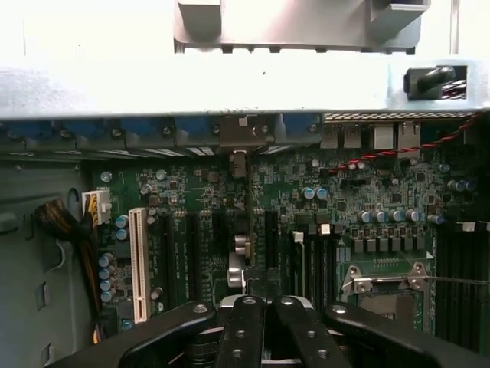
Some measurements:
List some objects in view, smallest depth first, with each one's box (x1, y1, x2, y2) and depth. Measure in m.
1. black cable bundle: [34, 199, 101, 318]; 0.163 m
2. red twisted wire: [328, 115, 477, 174]; 0.212 m
3. green computer motherboard: [91, 146, 478, 333]; 0.244 m

